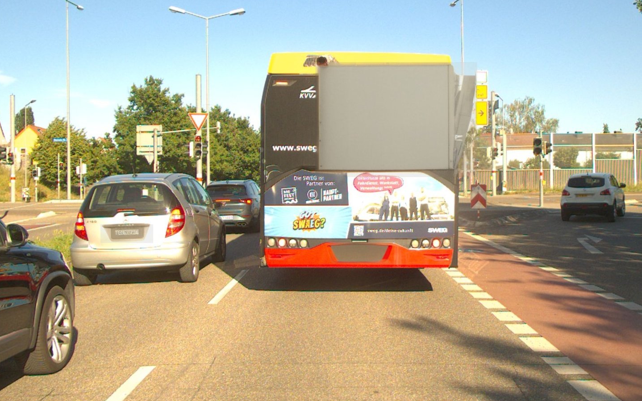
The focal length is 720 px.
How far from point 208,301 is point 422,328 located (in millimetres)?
3036

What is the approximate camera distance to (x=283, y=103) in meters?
9.07

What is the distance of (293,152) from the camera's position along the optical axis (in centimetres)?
905

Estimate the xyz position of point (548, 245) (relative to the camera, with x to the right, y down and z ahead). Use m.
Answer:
(5.21, 0.98, 16.31)

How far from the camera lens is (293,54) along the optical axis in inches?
360

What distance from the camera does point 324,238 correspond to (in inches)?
358

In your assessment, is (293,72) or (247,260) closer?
(293,72)

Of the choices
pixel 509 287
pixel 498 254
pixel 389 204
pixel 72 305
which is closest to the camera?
pixel 72 305

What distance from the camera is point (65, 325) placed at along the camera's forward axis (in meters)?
6.18

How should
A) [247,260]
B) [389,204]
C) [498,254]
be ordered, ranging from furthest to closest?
[498,254] > [247,260] > [389,204]

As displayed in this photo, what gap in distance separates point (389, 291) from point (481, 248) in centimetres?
635

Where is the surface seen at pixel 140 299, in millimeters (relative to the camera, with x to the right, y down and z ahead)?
(-2301, 1206, 9452)

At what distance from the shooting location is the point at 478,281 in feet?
34.8

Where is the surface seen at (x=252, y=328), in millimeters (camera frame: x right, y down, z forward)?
(-678, 1225, 7317)

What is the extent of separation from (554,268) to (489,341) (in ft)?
19.0

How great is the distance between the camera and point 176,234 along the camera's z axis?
10499 millimetres

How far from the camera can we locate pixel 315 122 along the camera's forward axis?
8975 mm

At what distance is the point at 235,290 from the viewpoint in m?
9.92

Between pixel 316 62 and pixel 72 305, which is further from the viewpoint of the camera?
pixel 316 62

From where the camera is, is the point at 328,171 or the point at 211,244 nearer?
the point at 328,171

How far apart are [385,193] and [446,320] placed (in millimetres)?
1865

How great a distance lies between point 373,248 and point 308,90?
206 cm

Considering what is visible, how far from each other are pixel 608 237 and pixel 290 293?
1163 centimetres
